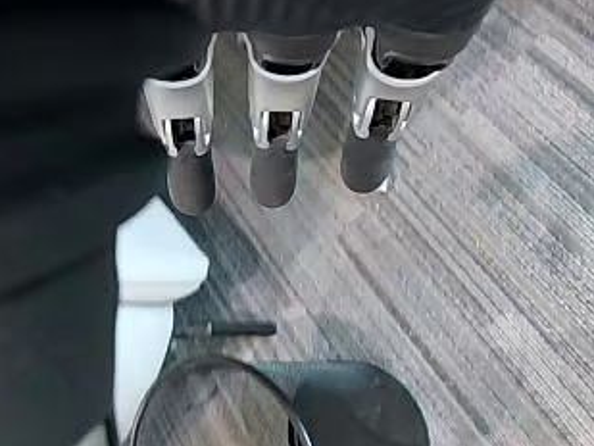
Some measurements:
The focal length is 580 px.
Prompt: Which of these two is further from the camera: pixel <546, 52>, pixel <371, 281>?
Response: pixel <371, 281>

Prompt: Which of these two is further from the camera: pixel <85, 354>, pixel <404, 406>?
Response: pixel <404, 406>

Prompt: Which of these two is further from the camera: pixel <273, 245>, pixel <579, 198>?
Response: pixel <273, 245>

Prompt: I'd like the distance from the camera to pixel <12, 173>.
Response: 4.9 cm

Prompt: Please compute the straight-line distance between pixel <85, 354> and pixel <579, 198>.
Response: 58.4 cm

